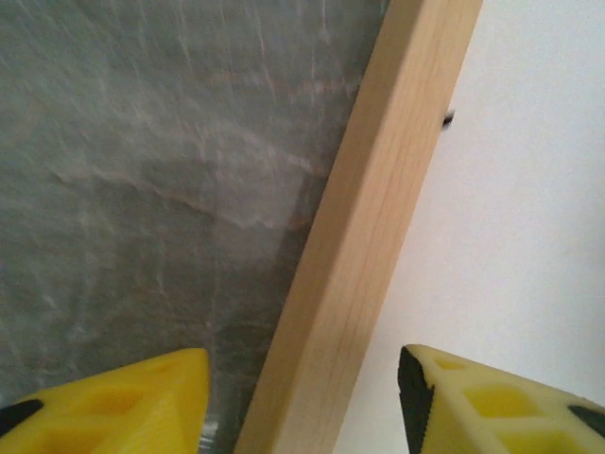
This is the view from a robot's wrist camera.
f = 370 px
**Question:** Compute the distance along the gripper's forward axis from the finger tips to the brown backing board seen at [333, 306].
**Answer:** Approximately 1.1cm.

